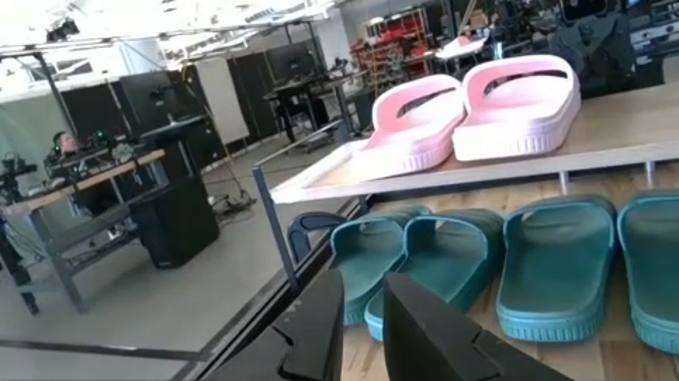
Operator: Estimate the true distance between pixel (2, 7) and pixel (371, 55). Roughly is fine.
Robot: 3.6 meters
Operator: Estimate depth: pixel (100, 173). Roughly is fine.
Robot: 3.3 meters
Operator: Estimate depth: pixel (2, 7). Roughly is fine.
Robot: 4.2 meters
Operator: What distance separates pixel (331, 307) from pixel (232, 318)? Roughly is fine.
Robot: 2.5 meters
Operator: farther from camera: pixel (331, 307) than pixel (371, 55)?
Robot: no
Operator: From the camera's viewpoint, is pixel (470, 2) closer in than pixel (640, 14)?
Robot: no
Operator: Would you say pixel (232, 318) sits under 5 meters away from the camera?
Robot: yes
